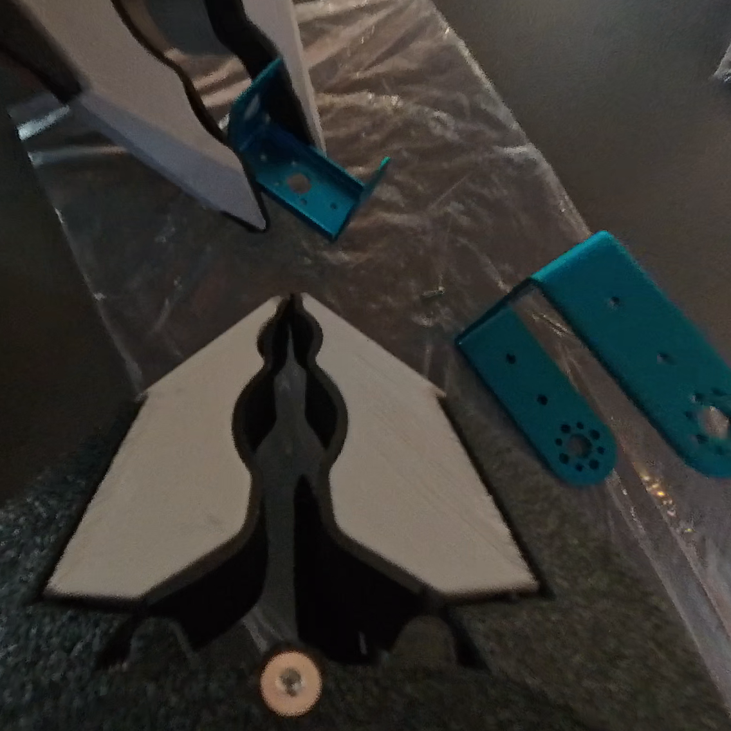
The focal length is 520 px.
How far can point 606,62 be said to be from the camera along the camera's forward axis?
0.762 ft

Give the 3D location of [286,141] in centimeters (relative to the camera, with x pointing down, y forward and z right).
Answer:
(-7.3, 16.4, -2.8)

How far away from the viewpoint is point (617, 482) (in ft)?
0.612

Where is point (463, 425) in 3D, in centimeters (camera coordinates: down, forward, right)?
(1.0, 9.3, 1.6)

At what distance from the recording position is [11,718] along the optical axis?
46 millimetres

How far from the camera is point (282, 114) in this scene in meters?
0.158

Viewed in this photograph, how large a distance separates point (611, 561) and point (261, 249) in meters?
0.145

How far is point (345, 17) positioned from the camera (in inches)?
8.33

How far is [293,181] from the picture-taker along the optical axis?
0.534ft

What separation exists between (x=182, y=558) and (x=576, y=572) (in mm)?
50

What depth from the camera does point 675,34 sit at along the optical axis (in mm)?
244

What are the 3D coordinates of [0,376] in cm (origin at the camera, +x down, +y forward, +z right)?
(0.3, 15.2, -11.9)

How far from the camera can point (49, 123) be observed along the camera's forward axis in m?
0.175

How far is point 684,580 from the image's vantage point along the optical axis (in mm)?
182

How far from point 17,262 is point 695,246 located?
0.250m
